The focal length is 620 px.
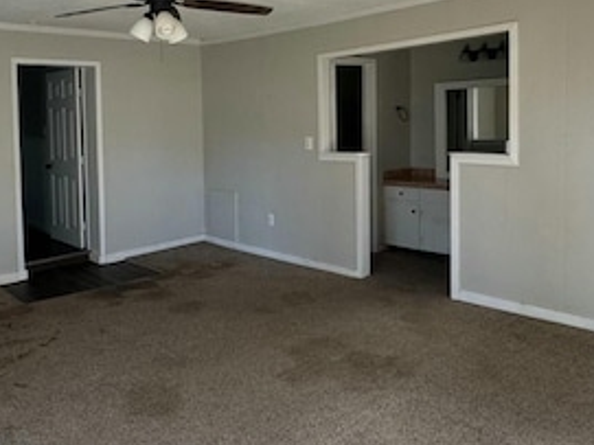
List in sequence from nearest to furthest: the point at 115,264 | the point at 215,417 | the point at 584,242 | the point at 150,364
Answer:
the point at 215,417, the point at 150,364, the point at 584,242, the point at 115,264

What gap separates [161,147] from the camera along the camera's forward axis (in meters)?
6.68

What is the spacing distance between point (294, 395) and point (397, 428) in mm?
582

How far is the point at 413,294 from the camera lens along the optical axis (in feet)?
17.5

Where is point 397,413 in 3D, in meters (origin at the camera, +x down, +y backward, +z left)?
(0.93, -3.32, -0.47)

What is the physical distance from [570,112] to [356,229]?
2.12 metres

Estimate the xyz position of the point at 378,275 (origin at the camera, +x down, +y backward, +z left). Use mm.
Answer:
(448, -5953, -703)

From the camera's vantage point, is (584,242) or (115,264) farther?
(115,264)

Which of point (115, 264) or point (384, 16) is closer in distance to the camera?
point (384, 16)

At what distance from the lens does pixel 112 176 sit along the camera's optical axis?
627 centimetres

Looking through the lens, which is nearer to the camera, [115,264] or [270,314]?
[270,314]

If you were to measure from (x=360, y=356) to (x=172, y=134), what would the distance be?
3.73 metres

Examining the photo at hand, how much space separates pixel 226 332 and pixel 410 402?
145 cm

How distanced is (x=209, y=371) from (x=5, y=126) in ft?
10.5

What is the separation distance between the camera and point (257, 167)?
6.58m

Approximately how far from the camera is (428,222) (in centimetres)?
659

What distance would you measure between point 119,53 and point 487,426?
4.83 metres

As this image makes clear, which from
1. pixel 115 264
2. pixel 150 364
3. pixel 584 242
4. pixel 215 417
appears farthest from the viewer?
pixel 115 264

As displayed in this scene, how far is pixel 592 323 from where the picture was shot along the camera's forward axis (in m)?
4.53

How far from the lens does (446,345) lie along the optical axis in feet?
14.0

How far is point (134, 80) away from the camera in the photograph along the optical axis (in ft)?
20.7

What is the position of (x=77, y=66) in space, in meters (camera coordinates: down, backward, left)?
(-1.60, -5.95, 2.26)

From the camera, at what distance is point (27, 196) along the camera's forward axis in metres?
7.76
